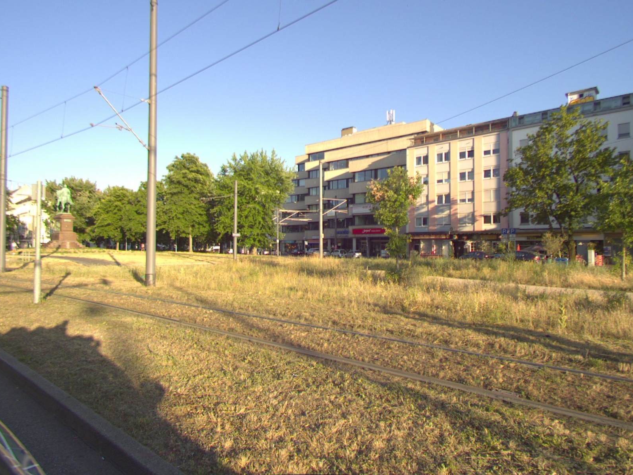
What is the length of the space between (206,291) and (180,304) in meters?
3.30

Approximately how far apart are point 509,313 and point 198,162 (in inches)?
2420

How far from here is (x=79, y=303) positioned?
11.2m

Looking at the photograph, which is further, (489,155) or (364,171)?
(364,171)

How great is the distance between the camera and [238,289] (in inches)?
578

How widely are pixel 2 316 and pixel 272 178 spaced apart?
53.6 meters

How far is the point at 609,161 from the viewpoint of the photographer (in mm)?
35082

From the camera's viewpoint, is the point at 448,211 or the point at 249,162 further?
the point at 249,162

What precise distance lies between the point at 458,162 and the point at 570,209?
1858 centimetres

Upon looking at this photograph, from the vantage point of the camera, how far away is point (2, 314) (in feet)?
27.9

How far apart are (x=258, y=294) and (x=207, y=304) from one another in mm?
2194

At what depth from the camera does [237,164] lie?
6145 centimetres

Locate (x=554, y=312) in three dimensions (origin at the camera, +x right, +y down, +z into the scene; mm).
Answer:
(5791, 1780, 9676)

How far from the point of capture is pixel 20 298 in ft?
38.5

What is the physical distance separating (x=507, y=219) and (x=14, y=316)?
52.0m

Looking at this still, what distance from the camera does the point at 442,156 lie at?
56.0 metres

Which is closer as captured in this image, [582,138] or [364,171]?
[582,138]

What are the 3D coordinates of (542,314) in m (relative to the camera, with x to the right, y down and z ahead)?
(5.01, 1.66, 8.82)

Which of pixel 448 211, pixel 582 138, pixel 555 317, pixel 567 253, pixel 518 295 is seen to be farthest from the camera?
pixel 448 211

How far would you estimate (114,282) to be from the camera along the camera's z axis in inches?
728

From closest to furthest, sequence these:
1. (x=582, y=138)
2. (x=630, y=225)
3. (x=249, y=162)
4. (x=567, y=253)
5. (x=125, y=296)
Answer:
1. (x=125, y=296)
2. (x=630, y=225)
3. (x=582, y=138)
4. (x=567, y=253)
5. (x=249, y=162)

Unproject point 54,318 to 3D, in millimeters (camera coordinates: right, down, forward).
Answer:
(-5411, 1624, 8076)

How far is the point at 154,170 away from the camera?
15.2m
